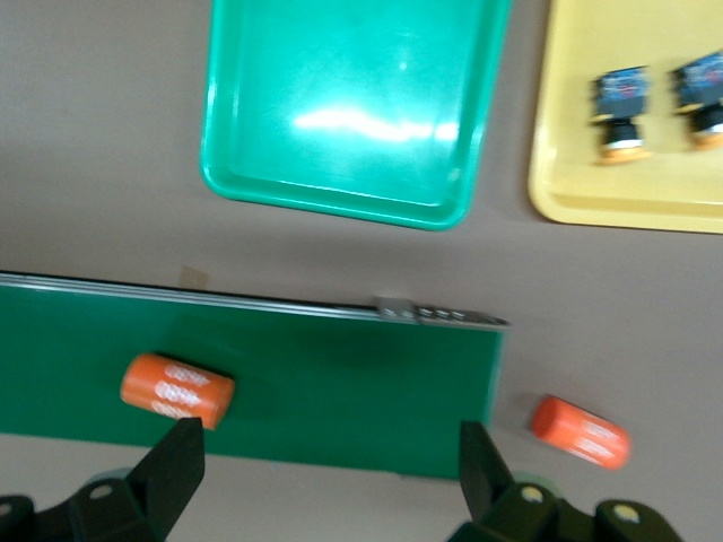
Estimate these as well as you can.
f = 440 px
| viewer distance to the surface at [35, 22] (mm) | 401 |
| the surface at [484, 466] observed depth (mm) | 119 |
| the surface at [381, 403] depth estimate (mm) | 396 |
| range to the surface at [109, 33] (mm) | 401 |
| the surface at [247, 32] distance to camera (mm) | 397 |
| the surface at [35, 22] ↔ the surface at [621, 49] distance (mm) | 536 |
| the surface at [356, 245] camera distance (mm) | 436 |
